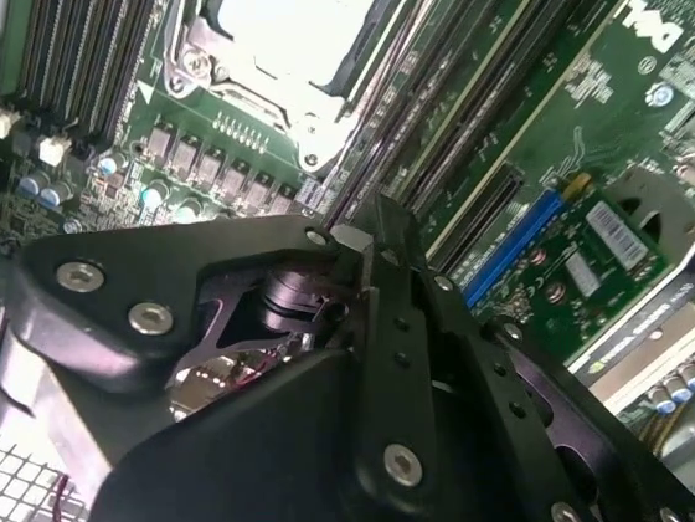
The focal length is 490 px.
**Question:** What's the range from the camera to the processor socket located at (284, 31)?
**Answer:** 160 millimetres

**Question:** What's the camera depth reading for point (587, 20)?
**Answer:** 138 millimetres

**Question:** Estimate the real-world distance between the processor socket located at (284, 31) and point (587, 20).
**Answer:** 93 millimetres

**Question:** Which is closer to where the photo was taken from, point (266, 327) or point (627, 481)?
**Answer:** Point (627, 481)

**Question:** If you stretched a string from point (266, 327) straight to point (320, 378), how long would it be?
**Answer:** 33 millimetres

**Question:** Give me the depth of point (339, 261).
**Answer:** 125 millimetres

